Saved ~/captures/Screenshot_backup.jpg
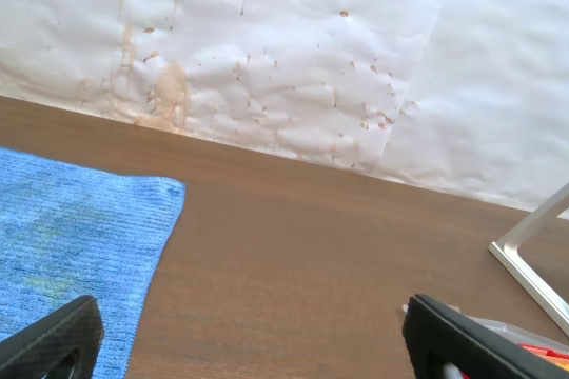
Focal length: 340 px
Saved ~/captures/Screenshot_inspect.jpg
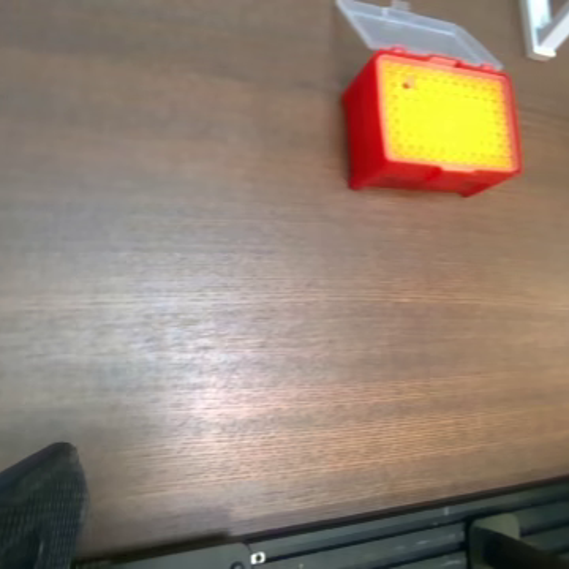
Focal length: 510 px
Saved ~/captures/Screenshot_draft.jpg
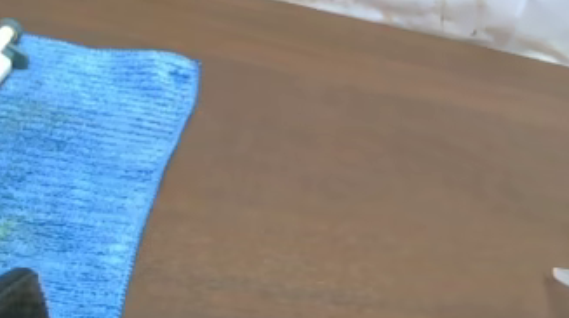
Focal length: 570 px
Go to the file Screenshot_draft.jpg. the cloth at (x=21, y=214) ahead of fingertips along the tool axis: 15.4 cm
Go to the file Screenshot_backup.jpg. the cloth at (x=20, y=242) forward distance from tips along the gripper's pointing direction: 17.1 cm
